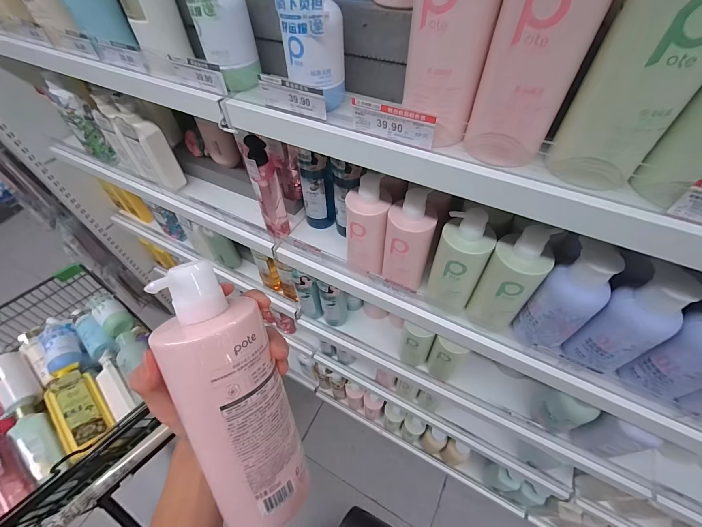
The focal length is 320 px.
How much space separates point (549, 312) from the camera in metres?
0.462

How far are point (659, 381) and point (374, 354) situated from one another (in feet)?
1.868

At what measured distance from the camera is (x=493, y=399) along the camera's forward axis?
78.0cm

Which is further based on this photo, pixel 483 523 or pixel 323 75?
pixel 483 523

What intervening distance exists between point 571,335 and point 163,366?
529 mm

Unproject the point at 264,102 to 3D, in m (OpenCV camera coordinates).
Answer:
(-0.119, -0.219, 0.434)

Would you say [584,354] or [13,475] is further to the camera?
[13,475]

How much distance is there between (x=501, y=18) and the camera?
27.9 centimetres

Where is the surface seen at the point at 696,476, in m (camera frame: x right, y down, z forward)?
(0.700, 0.431, 0.644)

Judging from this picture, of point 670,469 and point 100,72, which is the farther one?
point 670,469

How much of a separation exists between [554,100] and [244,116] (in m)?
0.382

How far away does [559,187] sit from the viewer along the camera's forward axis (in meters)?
0.327

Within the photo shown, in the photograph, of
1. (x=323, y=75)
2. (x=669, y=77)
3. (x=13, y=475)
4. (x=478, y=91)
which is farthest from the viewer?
(x=13, y=475)

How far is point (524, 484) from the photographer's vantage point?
3.198 ft

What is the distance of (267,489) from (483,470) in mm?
1176

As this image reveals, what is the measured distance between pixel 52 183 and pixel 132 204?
0.239 m

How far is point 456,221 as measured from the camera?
48.2 cm

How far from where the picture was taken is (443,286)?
536 mm

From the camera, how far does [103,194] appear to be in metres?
1.159

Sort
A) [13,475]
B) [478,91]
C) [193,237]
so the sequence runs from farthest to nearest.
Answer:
[193,237]
[13,475]
[478,91]

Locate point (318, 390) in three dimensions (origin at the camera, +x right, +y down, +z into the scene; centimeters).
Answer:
(-14.0, 54.8, 136.8)

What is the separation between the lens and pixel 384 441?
4.436ft

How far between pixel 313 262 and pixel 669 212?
1.749 feet
